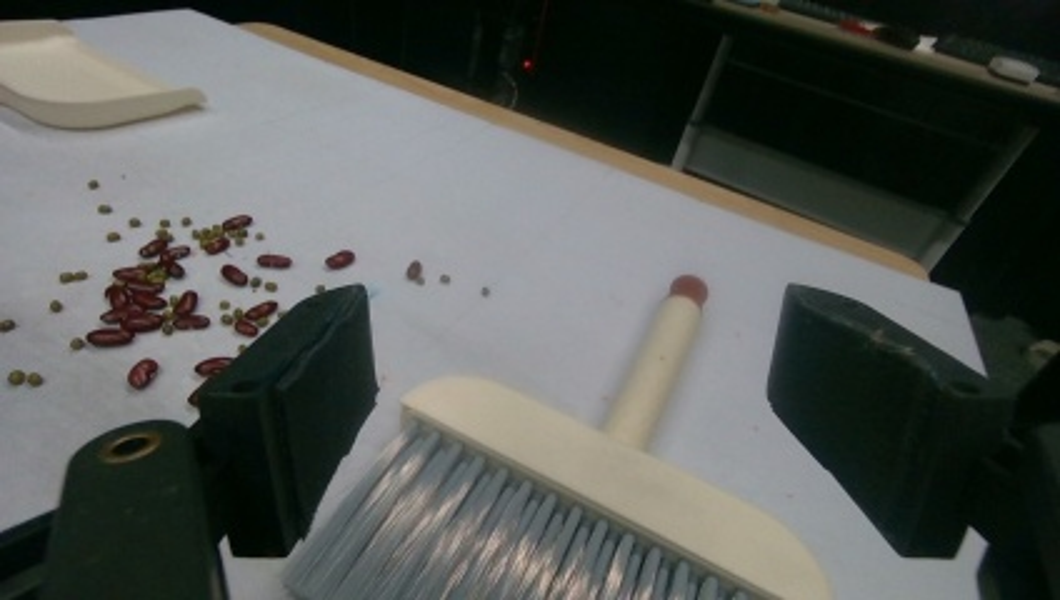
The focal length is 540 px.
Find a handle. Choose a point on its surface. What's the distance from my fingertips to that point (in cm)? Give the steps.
Where the fingertips would meet: pixel (571, 341), depth ~ 11.2 cm
Handle: pixel (641, 401), depth ~ 24.9 cm
Forward = object depth - fingertip depth = 24.9 - 11.2 = 13.7 cm
Right of the fingertips ~ 4.3 cm
Down from the fingertips ~ 3.8 cm
Distance = sqrt(forward**2 + right**2 + down**2) = sqrt(13.7**2 + 4.3**2 + 3.8**2) = 14.9 cm
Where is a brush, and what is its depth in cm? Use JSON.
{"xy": [508, 506], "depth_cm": 18.9}
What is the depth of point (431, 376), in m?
0.245
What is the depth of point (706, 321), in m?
0.322
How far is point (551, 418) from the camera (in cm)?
21.4
